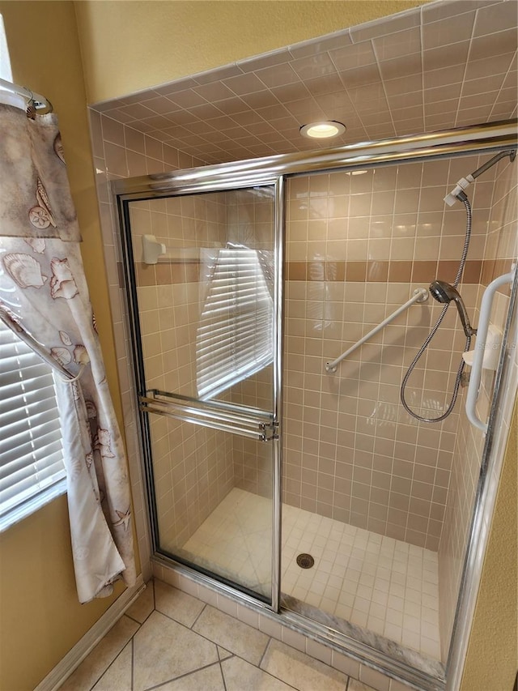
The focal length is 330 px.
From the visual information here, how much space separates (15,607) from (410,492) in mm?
1867

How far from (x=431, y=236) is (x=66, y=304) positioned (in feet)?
5.29

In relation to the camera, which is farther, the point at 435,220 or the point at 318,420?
the point at 318,420

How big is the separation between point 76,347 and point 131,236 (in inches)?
21.9

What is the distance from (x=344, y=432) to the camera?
6.59ft

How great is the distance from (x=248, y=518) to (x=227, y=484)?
208mm

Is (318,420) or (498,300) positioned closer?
(498,300)

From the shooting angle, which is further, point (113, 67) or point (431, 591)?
point (431, 591)

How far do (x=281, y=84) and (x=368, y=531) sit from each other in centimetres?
231

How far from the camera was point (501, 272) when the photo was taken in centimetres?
115

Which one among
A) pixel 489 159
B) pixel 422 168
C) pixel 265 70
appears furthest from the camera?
pixel 422 168

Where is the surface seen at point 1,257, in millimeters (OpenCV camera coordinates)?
(-748, -256, 964)

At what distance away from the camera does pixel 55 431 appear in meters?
1.24

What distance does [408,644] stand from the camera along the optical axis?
141 cm

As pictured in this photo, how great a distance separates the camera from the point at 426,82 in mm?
1058

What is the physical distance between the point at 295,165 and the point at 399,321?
1.04 meters

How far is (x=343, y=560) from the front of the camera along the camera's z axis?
74.0 inches

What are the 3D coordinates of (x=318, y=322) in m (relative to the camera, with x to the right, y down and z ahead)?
(0.35, -0.13, 1.94)

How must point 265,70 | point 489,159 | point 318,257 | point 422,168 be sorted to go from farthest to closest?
point 318,257 > point 422,168 > point 489,159 > point 265,70

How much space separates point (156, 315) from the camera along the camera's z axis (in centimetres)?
157

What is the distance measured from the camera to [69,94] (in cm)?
114

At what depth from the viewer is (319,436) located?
2.08 m

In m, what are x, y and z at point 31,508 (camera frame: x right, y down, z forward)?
(-0.78, 0.56, 1.15)
